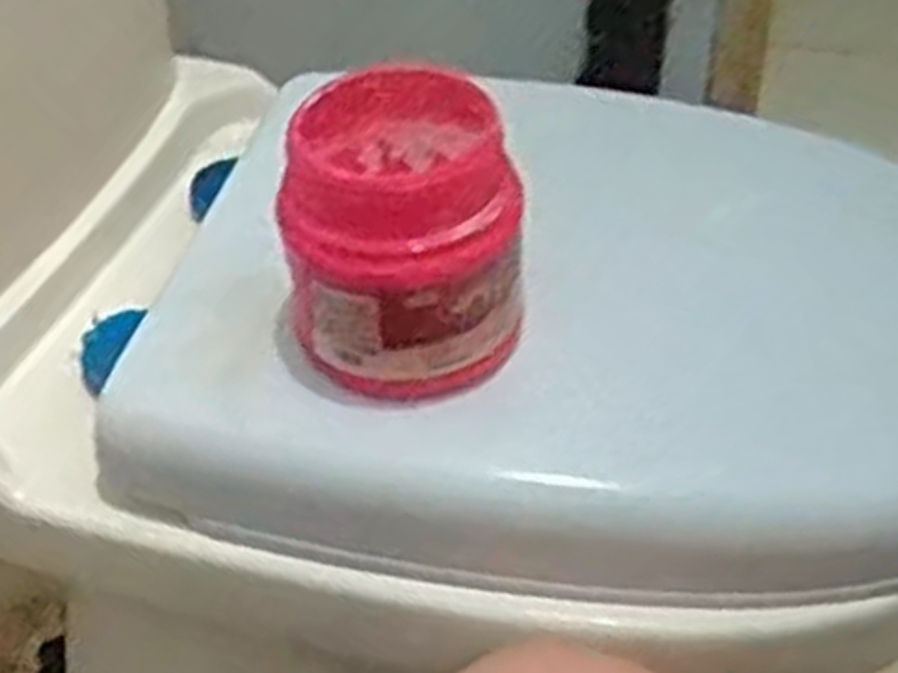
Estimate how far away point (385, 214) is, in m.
0.52
